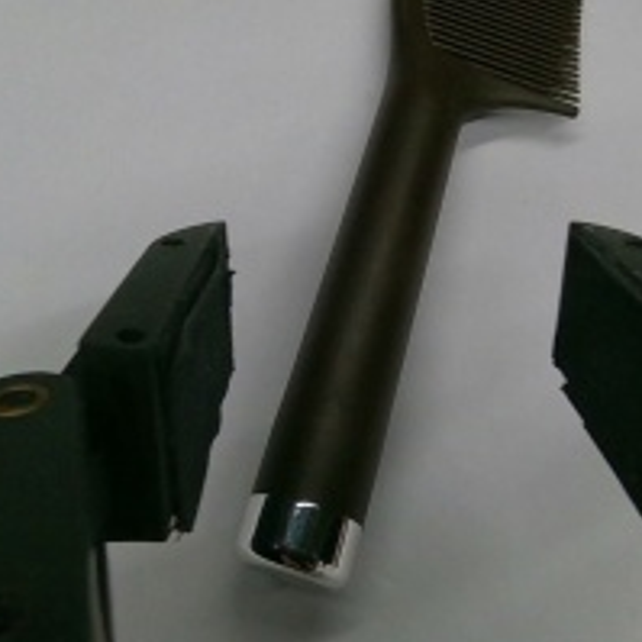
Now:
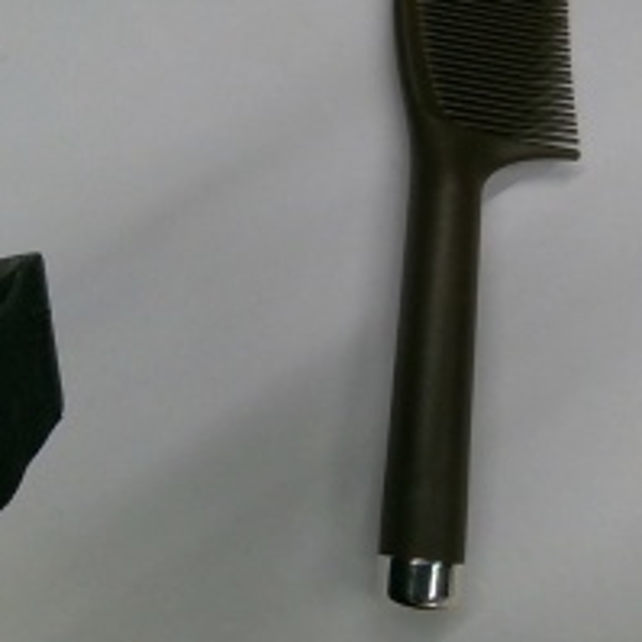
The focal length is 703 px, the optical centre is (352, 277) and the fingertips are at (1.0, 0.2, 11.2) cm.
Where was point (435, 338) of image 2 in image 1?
[376, 248]
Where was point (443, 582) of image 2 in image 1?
[328, 541]
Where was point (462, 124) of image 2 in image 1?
[451, 56]
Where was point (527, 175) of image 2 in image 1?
[518, 131]
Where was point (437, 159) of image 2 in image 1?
[415, 75]
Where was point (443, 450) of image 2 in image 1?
[361, 374]
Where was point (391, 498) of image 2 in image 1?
[285, 424]
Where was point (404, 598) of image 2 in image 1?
[273, 552]
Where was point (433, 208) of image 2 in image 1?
[404, 120]
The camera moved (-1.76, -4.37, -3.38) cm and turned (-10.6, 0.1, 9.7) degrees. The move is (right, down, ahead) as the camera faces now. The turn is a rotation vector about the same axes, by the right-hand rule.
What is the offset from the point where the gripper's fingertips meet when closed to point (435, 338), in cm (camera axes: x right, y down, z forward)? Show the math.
Match in image 1: (376, 248)
Lens distortion: small
Corrected for the turn = (376, 248) rotated by (10.6, -0.1, -9.7) degrees = (359, 112)
Shift in y = 112 - 338 = -226 px
Pixels from centre = 112 - 277 = -165 px
Depth = (focal length * move down - pixels from centre * move ahead) / shift = (703 * (-4.37) - (-165) * (-3.38)) / (-226) = (-3072.11 - 557.7) / (-226) = -3629.81 / (-226) = 16.1 cm
Right of the camera = (x - centre x) * depth / focal length = (435 - 352) * 16.1 / 703 = 1.9 cm
Down from the camera = (y - centre y) * depth / focal length = (338 - 277) * 16.1 / 703 = 1.4 cm
From the fingertips = (right, down, depth) - fingertips = (1.9, 1.4, 16.1) - (1.0, 0.2, 11.2) = (0.9, 1.2, 4.9) cm
Between the fingers? no
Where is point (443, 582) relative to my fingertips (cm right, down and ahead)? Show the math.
Match in image 1: (328, 541)
Lens distortion: small
Corrected for the turn = (328, 541) rotated by (10.6, -0.1, -9.7) degrees = (360, 402)
Shift in y = 402 - 582 = -180 px
Pixels from centre = 402 - 277 = 125 px
Depth = (focal length * move down - pixels from centre * move ahead) / shift = (703 * (-4.37) - 125 * (-3.38)) / (-180) = (-3072.11 - (-422.5)) / (-180) = -2649.61 / (-180) = 14.7 cm
Right of the camera = (x - centre x) * depth / focal length = (443 - 352) * 14.7 / 703 = 1.9 cm
Down from the camera = (y - centre y) * depth / focal length = (582 - 277) * 14.7 / 703 = 6.4 cm
From the fingertips = (right, down, depth) - fingertips = (1.9, 6.4, 14.7) - (1.0, 0.2, 11.2) = (0.9, 6.2, 3.5) cm
Between the fingers? no
